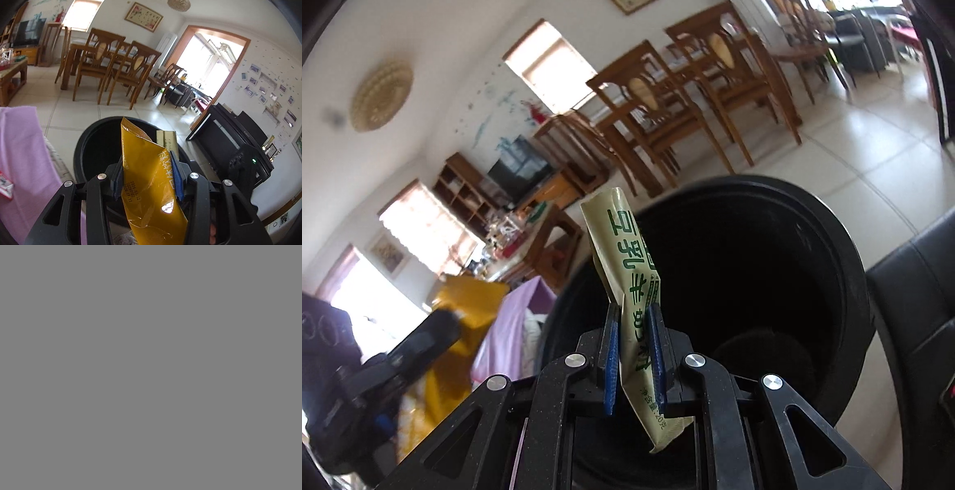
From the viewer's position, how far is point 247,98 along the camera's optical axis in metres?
1.399

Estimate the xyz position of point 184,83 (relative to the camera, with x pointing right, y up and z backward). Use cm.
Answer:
(99.4, 118.1, -299.4)

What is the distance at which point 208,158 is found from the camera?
186.0 centimetres

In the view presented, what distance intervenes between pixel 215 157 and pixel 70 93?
260.8 centimetres

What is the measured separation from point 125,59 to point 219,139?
6.288 feet

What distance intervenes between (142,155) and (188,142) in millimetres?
2080

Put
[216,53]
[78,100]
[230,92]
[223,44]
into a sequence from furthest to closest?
[216,53] → [223,44] → [230,92] → [78,100]

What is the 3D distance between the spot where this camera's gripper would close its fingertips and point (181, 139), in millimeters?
1959

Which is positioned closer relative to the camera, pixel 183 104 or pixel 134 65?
pixel 134 65

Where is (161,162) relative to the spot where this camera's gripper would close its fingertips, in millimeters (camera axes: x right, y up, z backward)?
(12, 1, 26)

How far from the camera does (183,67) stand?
3.666 m

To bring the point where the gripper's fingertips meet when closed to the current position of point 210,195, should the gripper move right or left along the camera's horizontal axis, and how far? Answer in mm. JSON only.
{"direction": "right", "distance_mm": 45}

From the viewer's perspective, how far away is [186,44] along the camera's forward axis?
2.954 metres

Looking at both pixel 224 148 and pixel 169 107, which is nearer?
pixel 224 148

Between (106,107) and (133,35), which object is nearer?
(106,107)

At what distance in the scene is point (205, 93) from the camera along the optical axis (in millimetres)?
4078

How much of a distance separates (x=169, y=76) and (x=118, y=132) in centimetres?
280.7

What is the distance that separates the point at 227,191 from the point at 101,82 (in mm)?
2195

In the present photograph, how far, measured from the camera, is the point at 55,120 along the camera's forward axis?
1.006 metres

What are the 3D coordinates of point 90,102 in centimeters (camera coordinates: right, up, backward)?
(-85.9, 35.3, -155.7)

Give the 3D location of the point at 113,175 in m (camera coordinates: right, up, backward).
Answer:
(-0.027, -0.039, -0.083)

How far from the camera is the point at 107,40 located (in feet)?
3.371

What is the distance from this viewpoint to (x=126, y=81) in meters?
1.635

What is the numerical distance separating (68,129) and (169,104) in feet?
8.508

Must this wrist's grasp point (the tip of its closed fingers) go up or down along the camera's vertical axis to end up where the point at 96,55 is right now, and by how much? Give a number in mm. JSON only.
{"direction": "up", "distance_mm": 901}

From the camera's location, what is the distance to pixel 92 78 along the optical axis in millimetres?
2139

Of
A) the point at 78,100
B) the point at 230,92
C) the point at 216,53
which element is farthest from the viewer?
the point at 216,53
